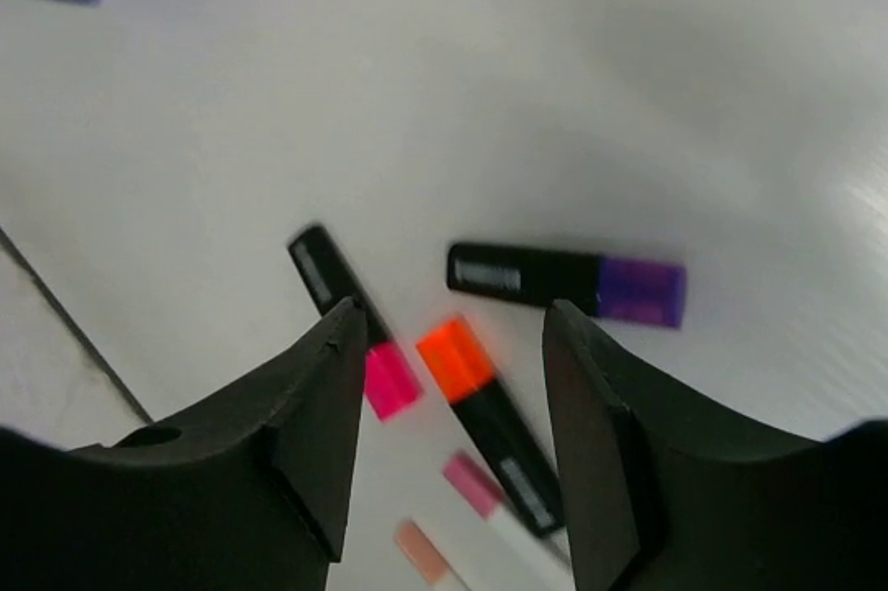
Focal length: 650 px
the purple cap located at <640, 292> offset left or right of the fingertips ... 7.1 centimeters right.
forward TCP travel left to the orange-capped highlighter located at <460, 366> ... 6.2 centimeters.
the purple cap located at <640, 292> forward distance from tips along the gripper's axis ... 6.2 centimeters.
